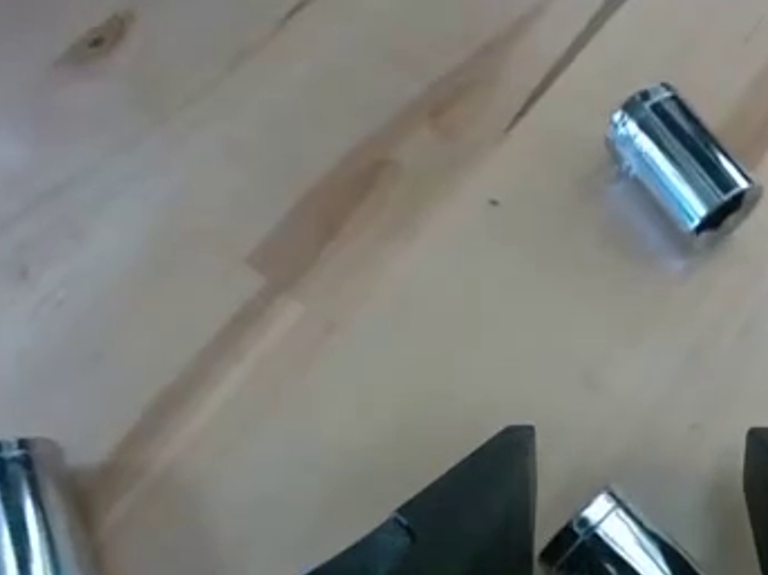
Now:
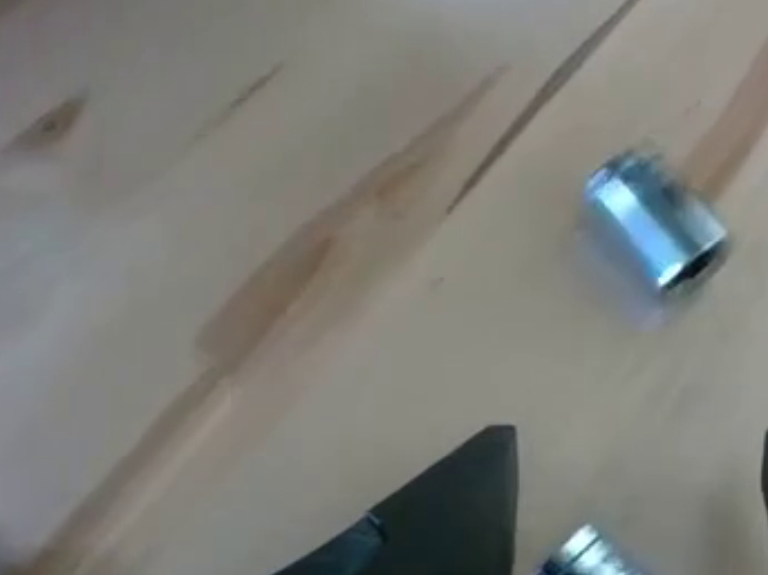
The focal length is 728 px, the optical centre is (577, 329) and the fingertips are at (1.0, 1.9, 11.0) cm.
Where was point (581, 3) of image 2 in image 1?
out of view
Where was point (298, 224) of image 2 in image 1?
[349, 147]
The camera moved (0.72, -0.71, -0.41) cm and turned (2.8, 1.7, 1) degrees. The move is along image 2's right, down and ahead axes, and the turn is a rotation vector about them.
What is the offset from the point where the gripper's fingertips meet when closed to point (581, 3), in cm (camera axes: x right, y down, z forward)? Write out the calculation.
In image 1: out of view, so can't triangulate
Depth ≈ 17.1 cm
Right of the camera = (x - centre x) * depth / focal length = (581 - 577) * 17.1 / 728 = 0.1 cm
Down from the camera = (y - centre y) * depth / focal length = (3 - 329) * 17.1 / 728 = -7.7 cm
From the fingertips = (right, down, depth) - fingertips = (0.1, -7.7, 17.1) - (1.0, 1.9, 11.0) = (-0.9, -9.6, 6.1) cm
Would the fingertips close on that exact spot? no
